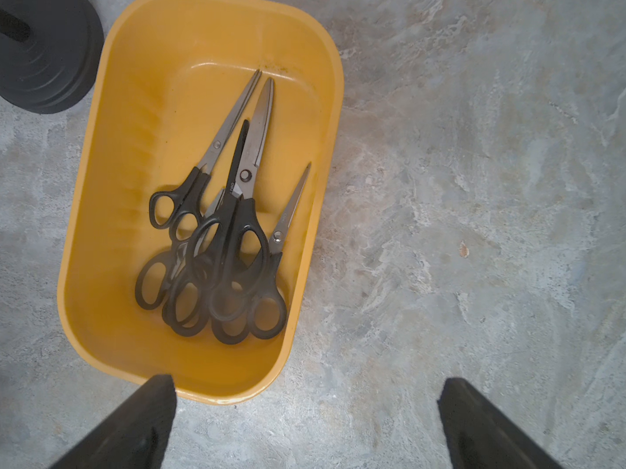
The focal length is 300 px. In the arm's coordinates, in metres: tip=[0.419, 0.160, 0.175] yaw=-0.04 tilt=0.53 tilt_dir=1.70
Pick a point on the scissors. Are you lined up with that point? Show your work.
Scissors: pixel (185, 196)
Going straight down, the gripper lands at: (326, 295)
Offset right in the picture ≈ -0.121 m
Offset up in the picture ≈ 0.079 m
Picture right, in the arm's axes = (cos(yaw), sin(yaw)) = (cos(-0.04), sin(-0.04)) = (0.999, -0.040)
Picture up, in the arm's axes = (-sin(yaw), cos(yaw)) = (0.040, 0.999)
Move = offset right × picture right + offset up × picture up = -0.121 × (0.999, -0.040) + 0.079 × (0.040, 0.999) = (-0.118, 0.084) m
Goal = tip + move = (0.419, 0.160) + (-0.118, 0.084) = (0.301, 0.244) m
Length of the move = √((-0.118)² + 0.084²) = 0.145 m
Lined up (within 0.02 m)? 0.145 ≥ 0.02, so no
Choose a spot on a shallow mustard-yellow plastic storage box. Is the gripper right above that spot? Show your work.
Shallow mustard-yellow plastic storage box: pixel (188, 44)
Going straight down, the gripper lands at: (326, 295)
Offset right in the picture ≈ -0.110 m
Offset up in the picture ≈ 0.191 m
Picture right, in the arm's axes = (cos(yaw), sin(yaw)) = (cos(-0.04), sin(-0.04)) = (0.999, -0.040)
Picture up, in the arm's axes = (-sin(yaw), cos(yaw)) = (0.040, 0.999)
Move = offset right × picture right + offset up × picture up = -0.110 × (0.999, -0.040) + 0.191 × (0.040, 0.999) = (-0.102, 0.195) m
Goal = tip + move = (0.419, 0.160) + (-0.102, 0.195) = (0.317, 0.355) m
Length of the move = √((-0.102)² + 0.195²) = 0.220 m
Lined up (within 0.02 m)? 0.220 ≥ 0.02, so no
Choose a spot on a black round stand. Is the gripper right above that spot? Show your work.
Black round stand: pixel (38, 31)
Going straight down, the gripper lands at: (326, 295)
Offset right in the picture ≈ -0.251 m
Offset up in the picture ≈ 0.214 m
Picture right, in the arm's axes = (cos(yaw), sin(yaw)) = (cos(-0.04), sin(-0.04)) = (0.999, -0.040)
Picture up, in the arm's axes = (-sin(yaw), cos(yaw)) = (0.040, 0.999)
Move = offset right × picture right + offset up × picture up = -0.251 × (0.999, -0.040) + 0.214 × (0.040, 0.999) = (-0.242, 0.224) m
Goal = tip + move = (0.419, 0.160) + (-0.242, 0.224) = (0.177, 0.384) m
Length of the move = √((-0.242)² + 0.224²) = 0.330 m
Lined up (within 0.02 m)? 0.330 ≥ 0.02, so no
